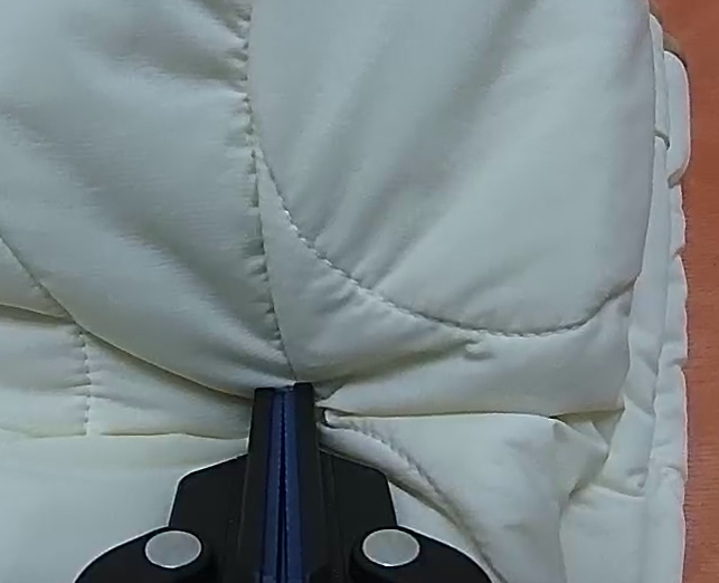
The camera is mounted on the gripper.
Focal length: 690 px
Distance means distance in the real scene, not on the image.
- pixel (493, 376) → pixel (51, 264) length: 7 cm
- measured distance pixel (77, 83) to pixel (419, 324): 7 cm
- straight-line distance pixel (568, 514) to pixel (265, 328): 6 cm
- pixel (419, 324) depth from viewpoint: 11 cm
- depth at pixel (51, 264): 11 cm
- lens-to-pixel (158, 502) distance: 11 cm
